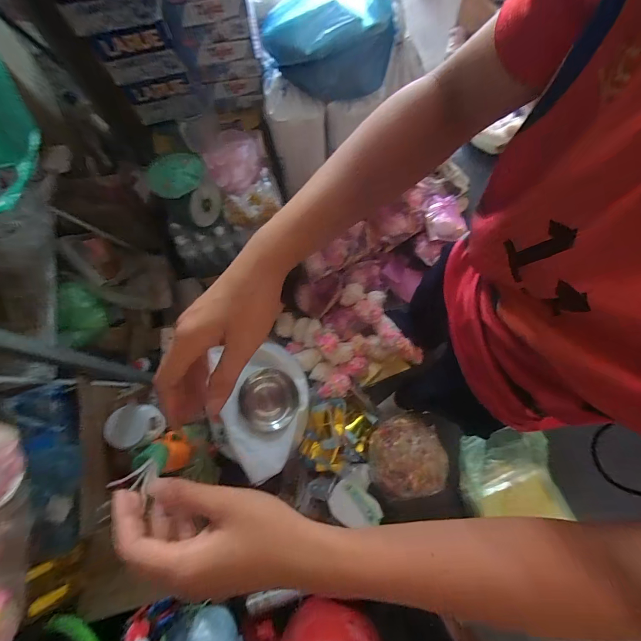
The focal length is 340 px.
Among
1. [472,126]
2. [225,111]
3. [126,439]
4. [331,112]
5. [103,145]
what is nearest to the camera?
[472,126]

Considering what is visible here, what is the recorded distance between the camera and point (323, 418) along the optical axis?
120.9cm

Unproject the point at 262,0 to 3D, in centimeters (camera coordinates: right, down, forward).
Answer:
(-22.3, -123.4, 129.5)

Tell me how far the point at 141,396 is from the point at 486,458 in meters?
1.198

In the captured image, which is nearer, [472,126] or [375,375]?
[472,126]

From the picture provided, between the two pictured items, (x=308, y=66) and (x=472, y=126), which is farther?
(x=308, y=66)

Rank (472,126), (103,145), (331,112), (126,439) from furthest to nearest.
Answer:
(103,145), (331,112), (126,439), (472,126)

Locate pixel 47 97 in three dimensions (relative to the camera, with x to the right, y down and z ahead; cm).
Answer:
(-104.8, -85.6, 128.9)

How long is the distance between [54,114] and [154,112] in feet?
1.628

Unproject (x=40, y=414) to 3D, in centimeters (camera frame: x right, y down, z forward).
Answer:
(-72.8, 24.5, 87.1)

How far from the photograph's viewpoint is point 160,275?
4.459 feet

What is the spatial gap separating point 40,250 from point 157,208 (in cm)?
48.3

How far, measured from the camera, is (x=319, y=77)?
3.539ft

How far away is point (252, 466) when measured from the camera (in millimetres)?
1037

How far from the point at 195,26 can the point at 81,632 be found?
163.2 centimetres

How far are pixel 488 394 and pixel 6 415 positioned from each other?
1098 millimetres

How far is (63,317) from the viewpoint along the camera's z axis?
1.033 meters

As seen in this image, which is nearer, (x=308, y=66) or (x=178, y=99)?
(x=308, y=66)

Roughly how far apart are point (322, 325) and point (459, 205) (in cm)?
89.0

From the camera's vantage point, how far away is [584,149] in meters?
0.226

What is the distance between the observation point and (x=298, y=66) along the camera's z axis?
1.077m

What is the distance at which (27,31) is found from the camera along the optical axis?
3.462 feet

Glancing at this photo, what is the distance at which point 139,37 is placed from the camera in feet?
3.271
